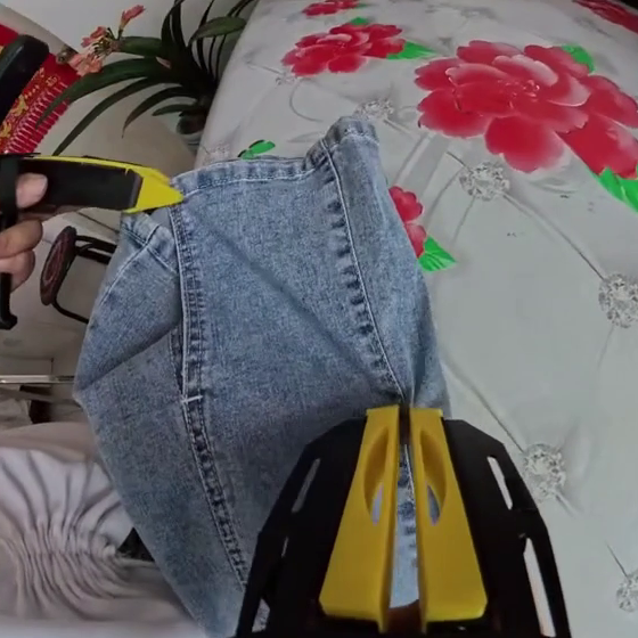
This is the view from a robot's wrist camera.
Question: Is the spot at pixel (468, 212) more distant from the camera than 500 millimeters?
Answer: no

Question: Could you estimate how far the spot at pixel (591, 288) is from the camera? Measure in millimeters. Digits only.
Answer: 172

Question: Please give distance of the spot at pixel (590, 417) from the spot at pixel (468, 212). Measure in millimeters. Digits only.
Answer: 169

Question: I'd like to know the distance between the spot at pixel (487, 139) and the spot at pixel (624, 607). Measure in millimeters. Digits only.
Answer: 392

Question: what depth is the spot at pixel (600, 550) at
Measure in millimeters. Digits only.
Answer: 116

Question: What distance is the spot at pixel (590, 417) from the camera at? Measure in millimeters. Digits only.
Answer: 149

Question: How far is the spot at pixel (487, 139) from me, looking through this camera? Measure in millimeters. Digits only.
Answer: 234

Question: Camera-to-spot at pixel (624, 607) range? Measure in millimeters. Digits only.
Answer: 88

